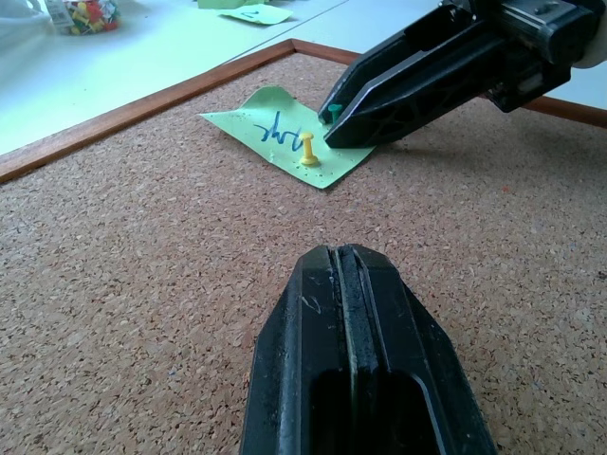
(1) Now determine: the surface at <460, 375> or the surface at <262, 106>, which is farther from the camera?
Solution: The surface at <262, 106>.
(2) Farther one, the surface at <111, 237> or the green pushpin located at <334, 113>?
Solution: The green pushpin located at <334, 113>.
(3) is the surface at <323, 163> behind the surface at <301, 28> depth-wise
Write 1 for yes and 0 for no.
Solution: 0
